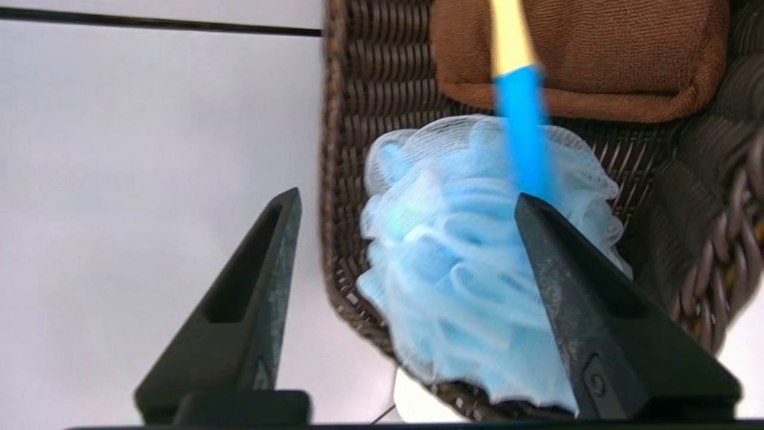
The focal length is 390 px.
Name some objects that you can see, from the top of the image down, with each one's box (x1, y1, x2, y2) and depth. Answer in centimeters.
1. brown cloth: [430, 0, 729, 123], 14.2 cm
2. brown wicker basket: [321, 0, 764, 420], 14.3 cm

